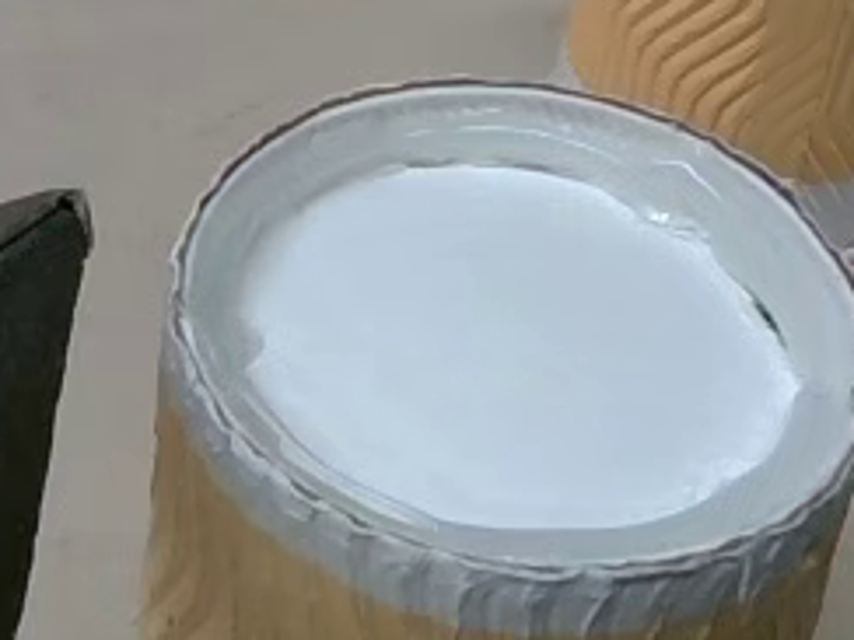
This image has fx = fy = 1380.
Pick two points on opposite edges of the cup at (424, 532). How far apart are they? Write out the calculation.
Physical size ≈ 5.4 cm
Endpoints: (153, 506), (826, 573)
Apparent size = √((826 − 153)² + (573 − 506)²) = 676 px
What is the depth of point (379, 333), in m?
0.109
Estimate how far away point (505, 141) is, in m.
0.122
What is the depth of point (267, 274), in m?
0.113
